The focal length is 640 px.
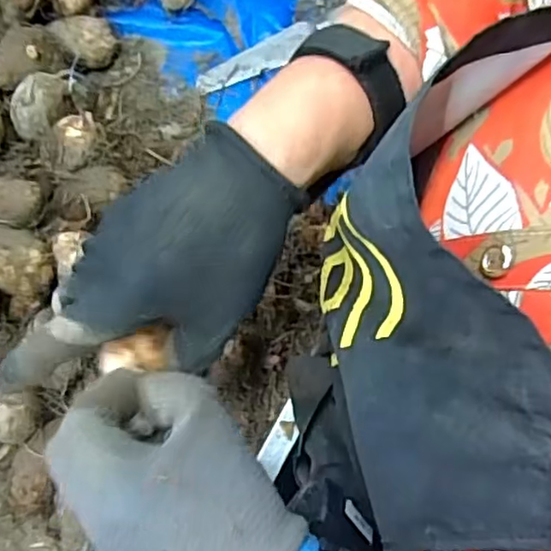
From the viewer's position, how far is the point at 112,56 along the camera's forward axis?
56.0cm

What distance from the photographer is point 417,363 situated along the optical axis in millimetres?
256

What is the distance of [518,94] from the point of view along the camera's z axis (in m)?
0.258

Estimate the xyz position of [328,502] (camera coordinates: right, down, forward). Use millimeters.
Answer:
(27, 117, 316)

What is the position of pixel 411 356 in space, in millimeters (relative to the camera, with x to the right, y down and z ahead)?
(54, 34, 259)

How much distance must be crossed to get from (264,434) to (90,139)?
256mm

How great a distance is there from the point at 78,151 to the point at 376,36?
0.261m

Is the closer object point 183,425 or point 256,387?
point 183,425

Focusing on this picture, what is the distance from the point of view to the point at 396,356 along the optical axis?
267mm

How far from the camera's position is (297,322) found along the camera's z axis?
50.2cm

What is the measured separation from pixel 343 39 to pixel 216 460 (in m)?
0.201

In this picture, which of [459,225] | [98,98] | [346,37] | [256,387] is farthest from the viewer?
[98,98]

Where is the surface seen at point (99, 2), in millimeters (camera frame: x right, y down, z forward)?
(-150, -225, 572)

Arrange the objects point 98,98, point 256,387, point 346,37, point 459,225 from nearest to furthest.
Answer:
point 459,225, point 346,37, point 256,387, point 98,98

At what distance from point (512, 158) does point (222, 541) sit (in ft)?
0.616

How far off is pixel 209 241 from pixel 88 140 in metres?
0.249

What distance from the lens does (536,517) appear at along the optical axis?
0.676ft

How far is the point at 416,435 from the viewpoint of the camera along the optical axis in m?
0.249

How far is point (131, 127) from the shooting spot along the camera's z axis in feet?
1.794

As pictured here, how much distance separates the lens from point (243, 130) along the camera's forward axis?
0.296 m

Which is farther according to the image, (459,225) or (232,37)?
(232,37)

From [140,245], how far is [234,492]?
0.115m

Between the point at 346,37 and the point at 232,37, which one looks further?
the point at 232,37
